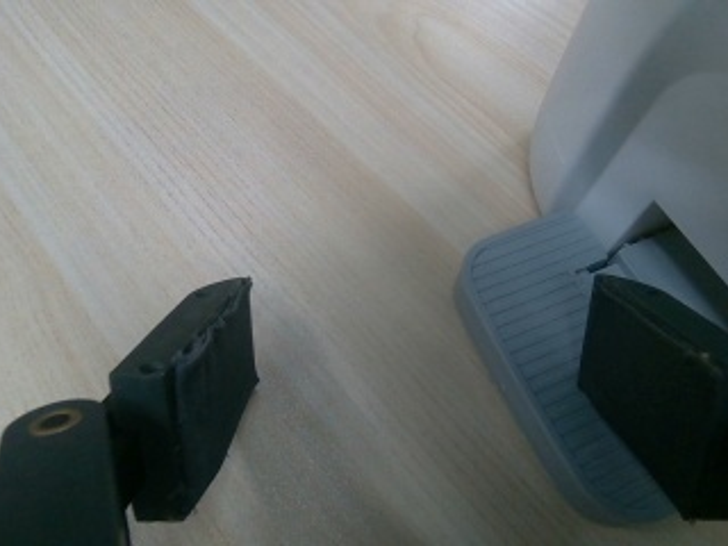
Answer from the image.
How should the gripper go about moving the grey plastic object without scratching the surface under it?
Grip it gently and lift, don't drag
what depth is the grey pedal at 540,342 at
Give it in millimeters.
roughly 114 mm
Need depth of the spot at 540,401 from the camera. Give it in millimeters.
roughly 107 mm
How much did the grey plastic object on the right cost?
I can't tell its price from the photo.
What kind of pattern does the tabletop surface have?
Pale wood grain streaks
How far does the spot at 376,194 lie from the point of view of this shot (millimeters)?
roughly 142 mm
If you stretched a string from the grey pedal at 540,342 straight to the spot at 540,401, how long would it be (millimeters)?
roughly 14 mm
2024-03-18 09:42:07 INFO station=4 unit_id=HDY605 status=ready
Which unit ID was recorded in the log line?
HDY605
